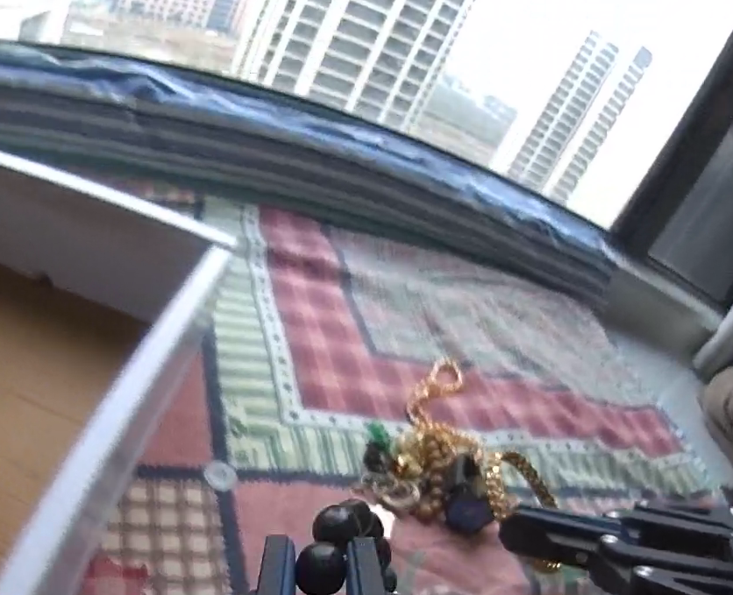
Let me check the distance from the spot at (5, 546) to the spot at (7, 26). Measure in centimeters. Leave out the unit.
75.5
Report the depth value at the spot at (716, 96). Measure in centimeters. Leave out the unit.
94.5
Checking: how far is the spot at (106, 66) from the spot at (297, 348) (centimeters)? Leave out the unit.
45.4
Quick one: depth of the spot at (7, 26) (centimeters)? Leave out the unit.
61.2
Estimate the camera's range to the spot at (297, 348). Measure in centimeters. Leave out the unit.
50.6
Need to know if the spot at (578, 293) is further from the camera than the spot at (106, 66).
yep
